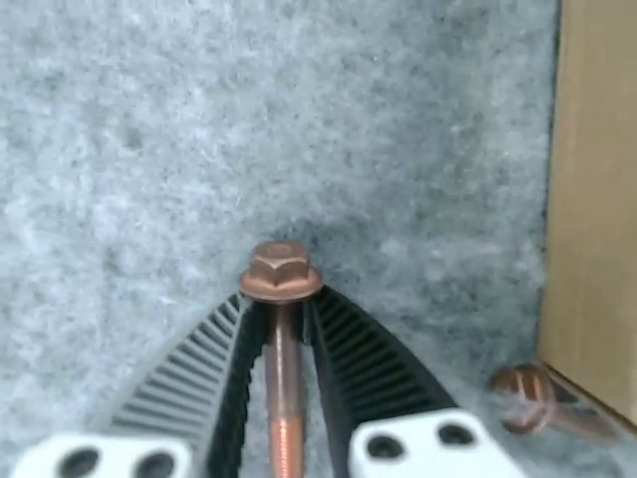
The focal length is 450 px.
Out of the copper bolt at (283,340) and the spot at (414,398), which one is the farther away?

the copper bolt at (283,340)

Could you estimate how far the spot at (539,427) is from the camera, in centimeters?

12.7 centimetres

Range to the box wall at (591,198), in centimeters?

11.4 centimetres

How much is the distance from the copper bolt at (283,340) to the box wall at (591,198), in centimeters?

8.6 centimetres

